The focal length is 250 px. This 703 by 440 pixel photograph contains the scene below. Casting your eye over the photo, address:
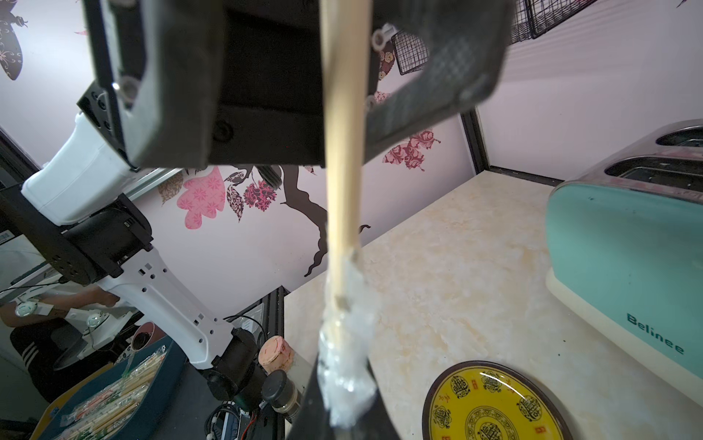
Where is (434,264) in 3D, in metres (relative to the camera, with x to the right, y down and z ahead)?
(0.204, 0.109, 0.546)

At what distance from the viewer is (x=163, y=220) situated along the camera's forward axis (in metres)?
0.65

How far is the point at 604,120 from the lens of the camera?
45.3cm

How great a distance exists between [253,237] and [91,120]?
537 mm

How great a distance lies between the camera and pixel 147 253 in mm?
348

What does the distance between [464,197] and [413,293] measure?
333 mm

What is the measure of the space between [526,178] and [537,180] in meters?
0.03

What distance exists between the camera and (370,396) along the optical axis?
0.212 ft

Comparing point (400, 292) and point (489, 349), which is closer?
point (489, 349)

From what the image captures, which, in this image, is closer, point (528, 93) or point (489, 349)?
point (489, 349)

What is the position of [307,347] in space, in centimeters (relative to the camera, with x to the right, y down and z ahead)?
(-7.6, 27.1, 52.9)

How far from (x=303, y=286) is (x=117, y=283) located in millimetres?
454

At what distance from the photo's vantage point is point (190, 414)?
0.52m

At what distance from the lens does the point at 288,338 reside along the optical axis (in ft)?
1.90

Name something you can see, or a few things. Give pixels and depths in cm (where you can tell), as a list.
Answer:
- toaster [627, 247]: 23.5 cm
- crumpled clear sleeve [346, 362]

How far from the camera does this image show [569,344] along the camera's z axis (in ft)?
1.05

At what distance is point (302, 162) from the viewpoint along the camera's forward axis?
0.349 feet

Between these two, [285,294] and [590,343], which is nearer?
[590,343]
